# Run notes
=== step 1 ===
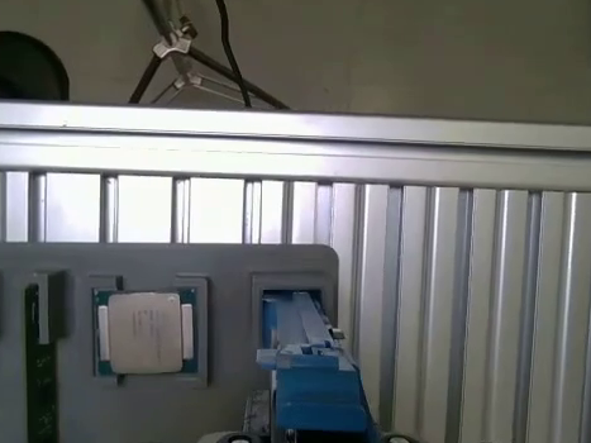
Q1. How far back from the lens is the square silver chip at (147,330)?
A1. about 24.9 cm

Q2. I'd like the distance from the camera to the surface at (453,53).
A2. about 115.2 cm

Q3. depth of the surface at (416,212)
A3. about 28.5 cm

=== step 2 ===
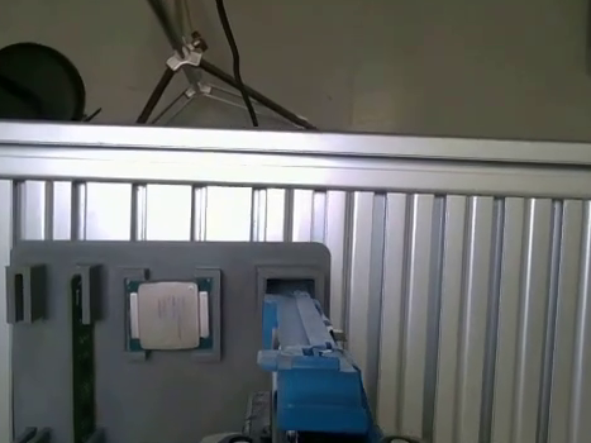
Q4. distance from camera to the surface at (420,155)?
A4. about 33.7 cm

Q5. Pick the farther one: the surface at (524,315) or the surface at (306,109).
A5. the surface at (306,109)

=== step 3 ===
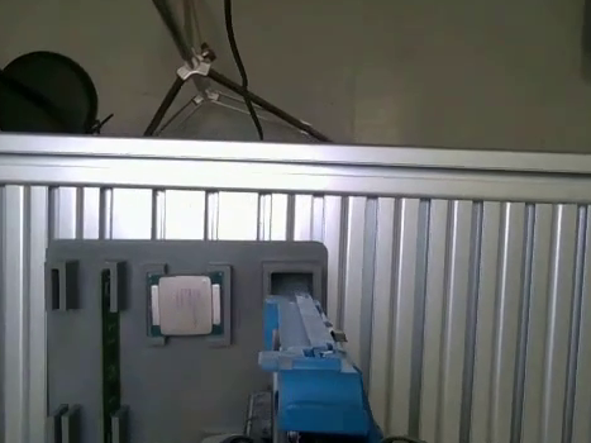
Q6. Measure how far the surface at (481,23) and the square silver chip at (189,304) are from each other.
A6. about 117.1 cm

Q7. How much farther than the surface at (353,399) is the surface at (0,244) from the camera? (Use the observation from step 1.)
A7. about 14.8 cm

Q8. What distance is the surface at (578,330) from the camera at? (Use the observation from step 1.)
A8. about 29.3 cm

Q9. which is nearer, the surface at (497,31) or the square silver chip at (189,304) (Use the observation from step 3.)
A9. the square silver chip at (189,304)

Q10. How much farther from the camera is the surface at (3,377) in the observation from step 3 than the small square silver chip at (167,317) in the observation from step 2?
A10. 5.3 cm

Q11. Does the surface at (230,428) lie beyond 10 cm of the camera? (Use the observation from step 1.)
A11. yes

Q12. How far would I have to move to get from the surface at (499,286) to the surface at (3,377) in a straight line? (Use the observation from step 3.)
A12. about 38.6 cm

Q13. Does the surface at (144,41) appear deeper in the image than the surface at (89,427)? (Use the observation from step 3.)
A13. yes

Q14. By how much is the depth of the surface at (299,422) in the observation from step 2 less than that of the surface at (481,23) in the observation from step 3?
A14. 114.6 cm

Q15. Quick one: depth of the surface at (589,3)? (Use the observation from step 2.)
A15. about 123.3 cm

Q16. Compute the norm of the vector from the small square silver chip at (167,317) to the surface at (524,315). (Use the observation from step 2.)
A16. about 23.9 cm

